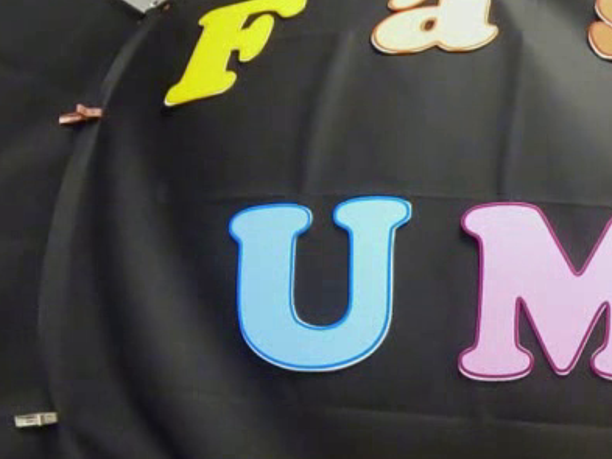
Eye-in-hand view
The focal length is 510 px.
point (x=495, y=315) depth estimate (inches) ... 29
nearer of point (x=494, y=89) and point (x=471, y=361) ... point (x=471, y=361)
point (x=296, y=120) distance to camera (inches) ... 38
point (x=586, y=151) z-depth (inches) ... 30
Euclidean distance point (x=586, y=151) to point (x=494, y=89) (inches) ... 8
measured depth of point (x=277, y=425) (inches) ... 33
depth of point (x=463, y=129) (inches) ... 33
